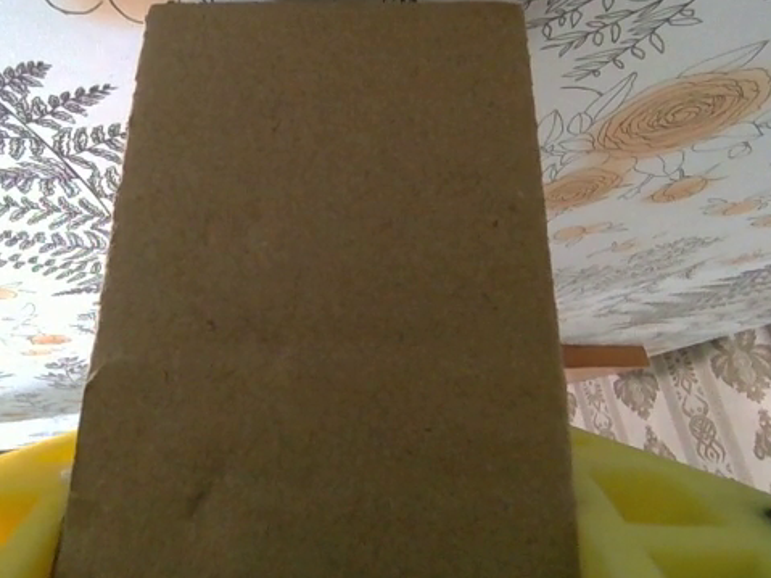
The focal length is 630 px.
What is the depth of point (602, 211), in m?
0.209
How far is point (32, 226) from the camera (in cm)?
16.5
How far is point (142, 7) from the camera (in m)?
0.096
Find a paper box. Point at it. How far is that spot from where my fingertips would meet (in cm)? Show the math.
Where the fingertips would meet: at (307, 444), depth ≈ 9.4 cm
Paper box: at (314, 311), depth ≈ 7.0 cm
Forward = object depth - fingertip depth = 7.0 - 9.4 = -2.4 cm
Right of the fingertips ≈ 0.0 cm
Down from the fingertips ≈ -2.4 cm
Straight-line distance = sqrt(forward^2 + right^2 + down^2) = sqrt((-2.4)^2 + 0.0^2 + (-2.4)^2) = 3.4 cm
